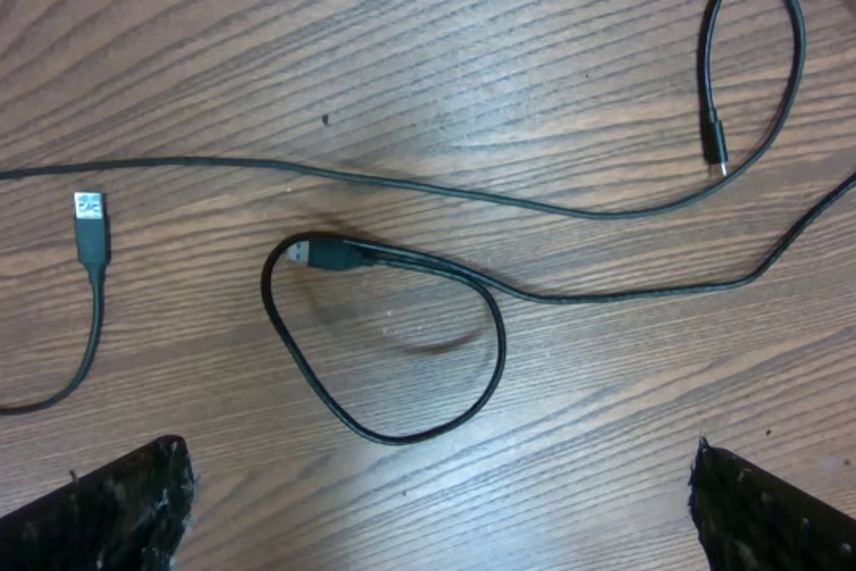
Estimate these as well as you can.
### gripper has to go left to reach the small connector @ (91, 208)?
Yes

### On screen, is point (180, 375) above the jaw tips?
Yes

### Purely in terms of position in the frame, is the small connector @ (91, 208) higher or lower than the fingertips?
Higher

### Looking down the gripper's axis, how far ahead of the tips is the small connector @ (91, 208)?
~0.185 m

